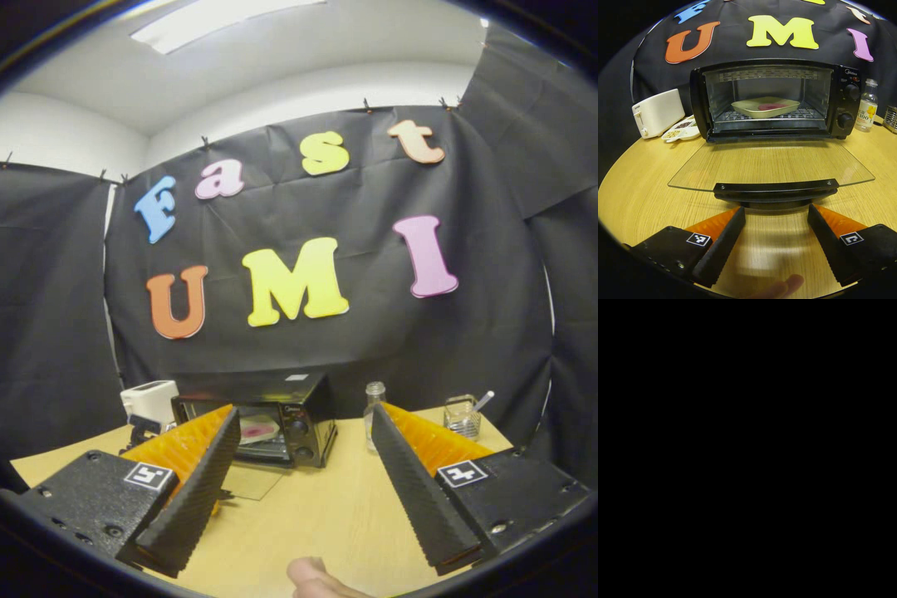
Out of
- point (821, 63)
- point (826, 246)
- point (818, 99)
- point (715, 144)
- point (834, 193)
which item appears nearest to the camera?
point (826, 246)

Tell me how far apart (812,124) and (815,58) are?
441mm

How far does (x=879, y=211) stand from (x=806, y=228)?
10.9cm

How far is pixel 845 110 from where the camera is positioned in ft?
0.629

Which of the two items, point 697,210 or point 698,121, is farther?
point 698,121

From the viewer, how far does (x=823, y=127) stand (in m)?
0.234

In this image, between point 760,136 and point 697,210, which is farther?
point 760,136

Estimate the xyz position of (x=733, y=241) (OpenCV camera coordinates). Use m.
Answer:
(-0.019, 0.092, 0.091)

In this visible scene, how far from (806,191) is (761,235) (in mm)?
76

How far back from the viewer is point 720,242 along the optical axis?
0.073 m

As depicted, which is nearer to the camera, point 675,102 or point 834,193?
point 834,193

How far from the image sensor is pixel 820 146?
24.0 centimetres

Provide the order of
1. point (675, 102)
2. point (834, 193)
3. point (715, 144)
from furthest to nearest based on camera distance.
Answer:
point (675, 102), point (715, 144), point (834, 193)

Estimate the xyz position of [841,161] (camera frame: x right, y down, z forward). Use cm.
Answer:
(16.4, 2.4, 19.2)

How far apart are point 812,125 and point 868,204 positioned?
201 millimetres

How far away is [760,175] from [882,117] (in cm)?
85.5

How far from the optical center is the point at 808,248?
8.8cm

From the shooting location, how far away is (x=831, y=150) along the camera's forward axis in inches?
8.76

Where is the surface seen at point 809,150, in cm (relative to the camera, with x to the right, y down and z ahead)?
(11.8, 0.2, 23.5)

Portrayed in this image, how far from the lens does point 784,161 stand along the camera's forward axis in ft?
0.715

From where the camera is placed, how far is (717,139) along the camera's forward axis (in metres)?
0.276

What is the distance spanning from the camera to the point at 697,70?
191 mm

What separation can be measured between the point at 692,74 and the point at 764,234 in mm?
300
